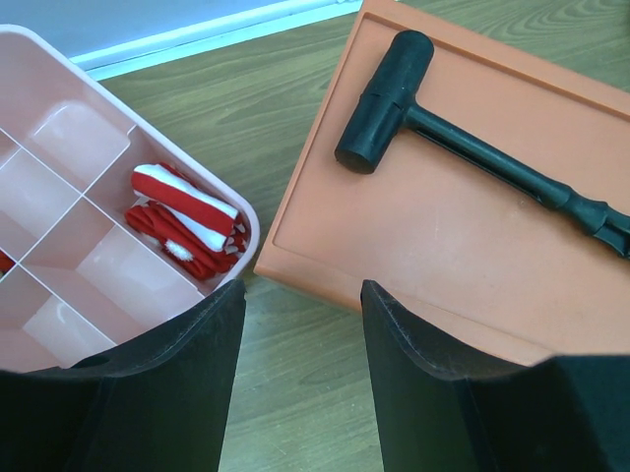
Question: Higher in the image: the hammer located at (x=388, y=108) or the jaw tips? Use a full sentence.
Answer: The hammer located at (x=388, y=108) is higher in the image.

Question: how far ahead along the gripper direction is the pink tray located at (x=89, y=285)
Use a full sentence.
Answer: The forward offset of the pink tray located at (x=89, y=285) from the gripper's fingertips along the gripper's pointing direction is 8.8 centimeters.

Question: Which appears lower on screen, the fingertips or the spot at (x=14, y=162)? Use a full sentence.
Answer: In the picture, the fingertips appear lower than the spot at (x=14, y=162).

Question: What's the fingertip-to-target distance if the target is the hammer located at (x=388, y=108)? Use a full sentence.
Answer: The separation between the fingertips and the hammer located at (x=388, y=108) measures 9.3 centimeters.

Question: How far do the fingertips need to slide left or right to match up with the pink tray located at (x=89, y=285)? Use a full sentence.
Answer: The sideways correction needed to align the end effector with the pink tray located at (x=89, y=285) is 17.7 centimeters to the left.

